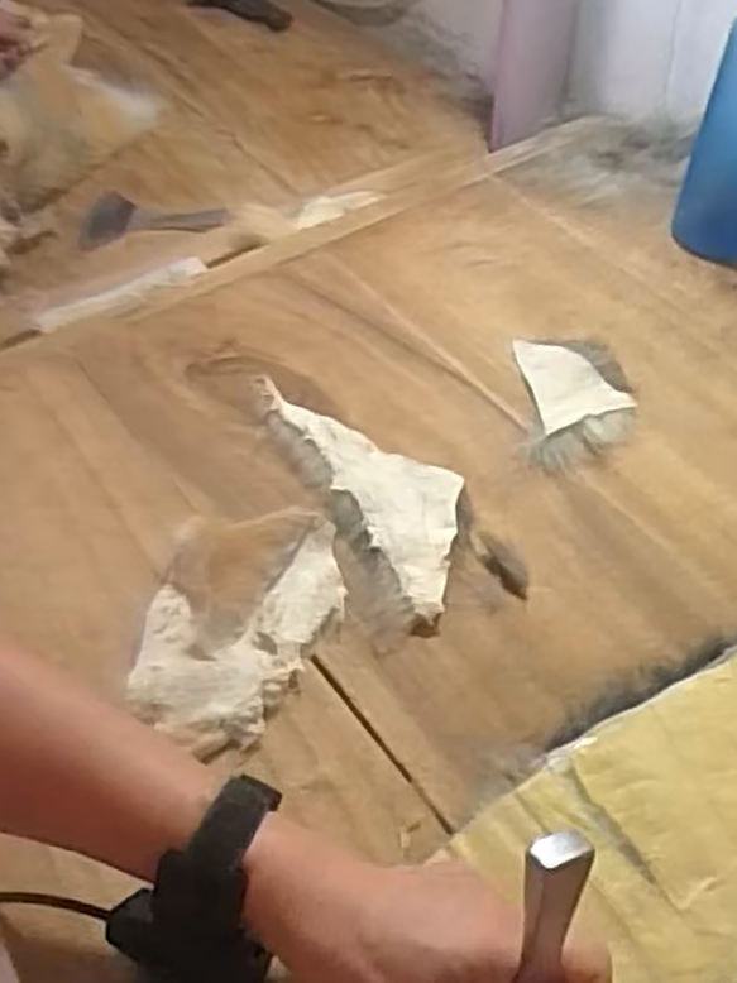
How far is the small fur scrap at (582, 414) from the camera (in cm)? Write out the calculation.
Endpoints: (565, 340), (564, 470)
True size ≈ 9.1 cm
Size in pixels = √((565 - 564)² + (470 - 340)²) = 130 px
Focal length ≈ 980 px
Depth = focal length × true size / size in pixels = 980 × 9.1 / 130 = 68.6 cm
